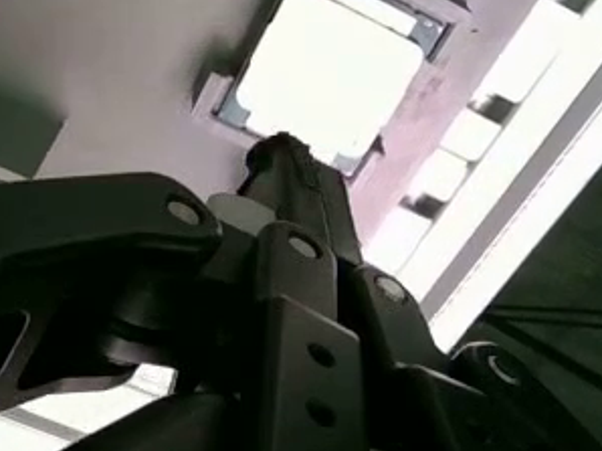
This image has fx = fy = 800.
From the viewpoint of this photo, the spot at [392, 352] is 11.3 centimetres away.
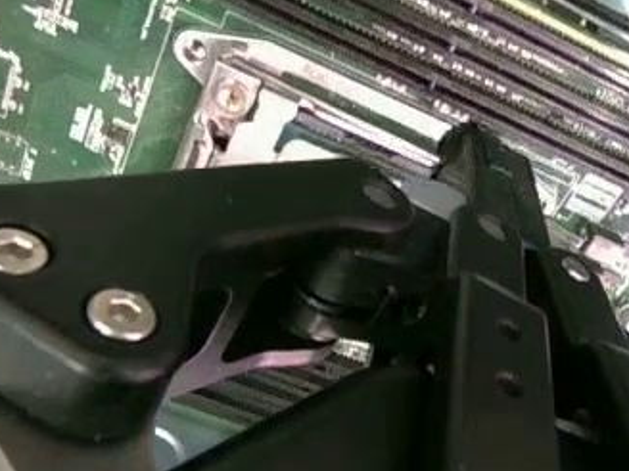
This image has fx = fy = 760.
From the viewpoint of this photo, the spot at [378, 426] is 8.1 centimetres away.
